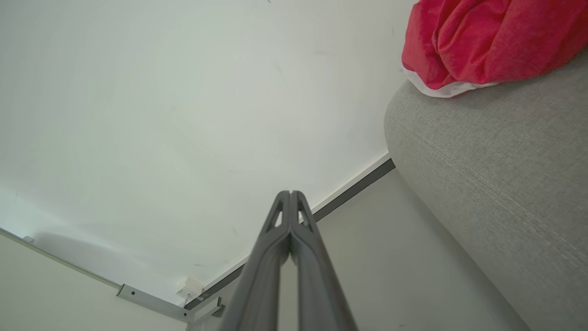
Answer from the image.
Q1. I'd like the distance from the camera to pixel [261, 216]. Answer in a sentence.
A1. Pixel [261, 216] appears at a camera distance of 83.2 cm.

Q2. I'd like the distance from the camera to pixel [525, 32]. Answer in a sentence.
A2. Pixel [525, 32] appears at a camera distance of 16.0 cm.

Q3. I'd like the distance from the camera to pixel [451, 264]. Answer in a sentence.
A3. Pixel [451, 264] appears at a camera distance of 46.3 cm.

Q4. I'd like the distance from the camera to pixel [97, 299]. Answer in a sentence.
A4. Pixel [97, 299] appears at a camera distance of 73.1 cm.

Q5. I'd like the distance from the camera to pixel [513, 283]. Answer in a sentence.
A5. Pixel [513, 283] appears at a camera distance of 18.8 cm.

Q6. I'd like the distance from the camera to pixel [391, 192]. Answer in a sentence.
A6. Pixel [391, 192] appears at a camera distance of 70.0 cm.

Q7. How far is pixel [364, 162] from me, looking through this camera? Answer in a sentence.
A7. From the lens, pixel [364, 162] is about 72.8 cm away.

